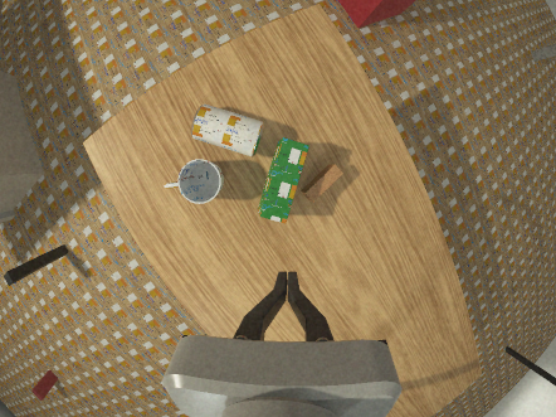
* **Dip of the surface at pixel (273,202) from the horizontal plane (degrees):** 0 degrees
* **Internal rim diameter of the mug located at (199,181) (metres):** 0.07 m
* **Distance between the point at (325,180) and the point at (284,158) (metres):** 0.10 m
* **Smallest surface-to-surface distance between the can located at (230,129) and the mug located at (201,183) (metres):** 0.03 m
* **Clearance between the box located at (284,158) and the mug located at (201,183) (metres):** 0.08 m
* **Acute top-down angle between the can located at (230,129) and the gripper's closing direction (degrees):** 18 degrees
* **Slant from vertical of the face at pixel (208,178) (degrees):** 90 degrees
